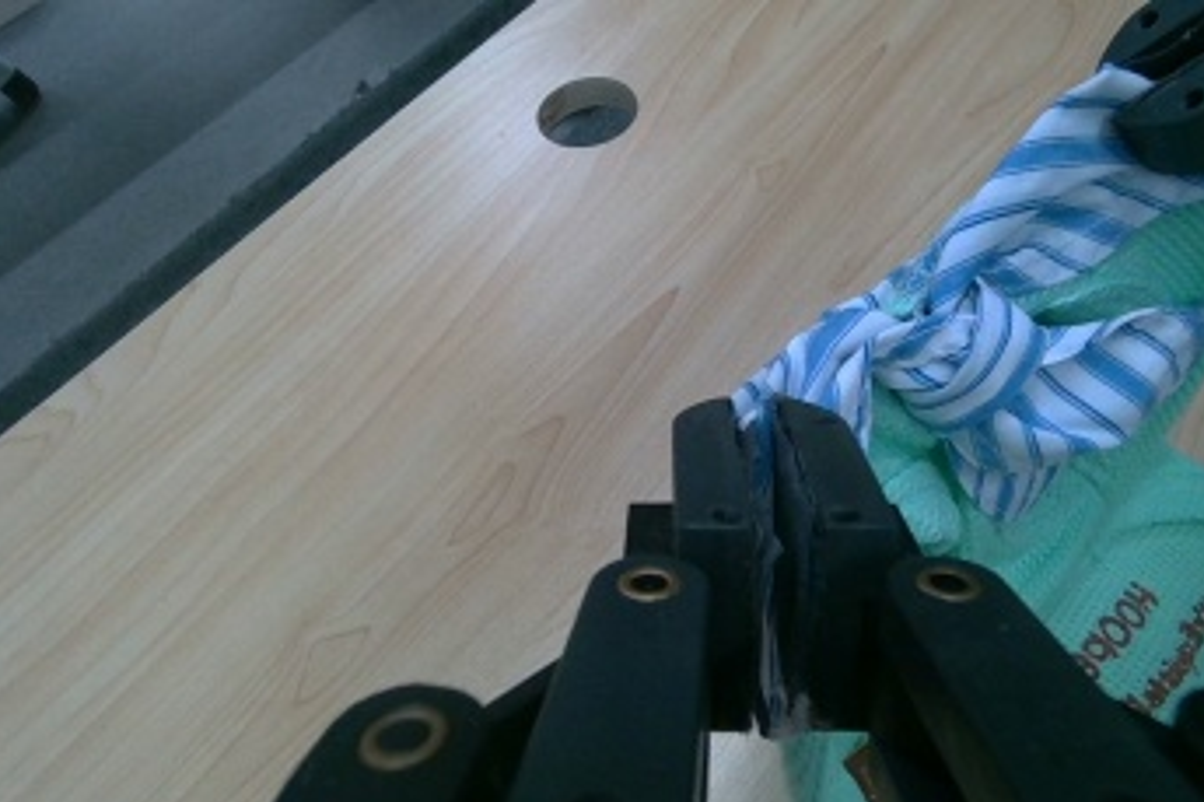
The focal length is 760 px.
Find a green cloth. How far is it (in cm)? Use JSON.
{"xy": [1146, 534], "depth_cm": 23.2}
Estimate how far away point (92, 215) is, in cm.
116.6
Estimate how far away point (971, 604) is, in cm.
6.6
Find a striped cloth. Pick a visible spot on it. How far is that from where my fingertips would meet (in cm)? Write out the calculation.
Where the fingertips would meet: at (740, 471), depth ≈ 11.4 cm
Striped cloth: at (1034, 393), depth ≈ 11.8 cm
Forward = object depth - fingertip depth = 11.8 - 11.4 = 0.4 cm
Right of the fingertips ≈ 4.6 cm
Down from the fingertips ≈ -1.2 cm
Straight-line distance = sqrt(forward^2 + right^2 + down^2) = sqrt(0.4^2 + 4.6^2 + (-1.2)^2) = 4.8 cm
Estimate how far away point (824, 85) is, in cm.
35.9
